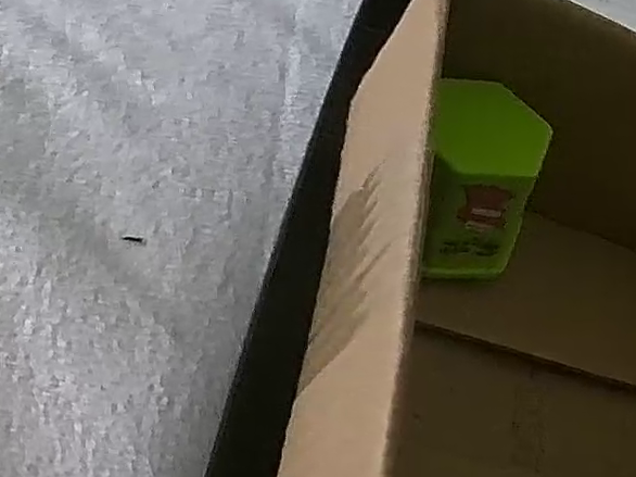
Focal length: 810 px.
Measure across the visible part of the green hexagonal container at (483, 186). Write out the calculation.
Physical size ≈ 6.5 cm
Opposite edges: (479, 280), (494, 81)
Apparent size = √((494 − 479)² + (280 − 81)²) = 200 px
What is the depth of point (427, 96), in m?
0.186
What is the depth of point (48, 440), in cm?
22.5
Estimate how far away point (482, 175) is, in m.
0.231
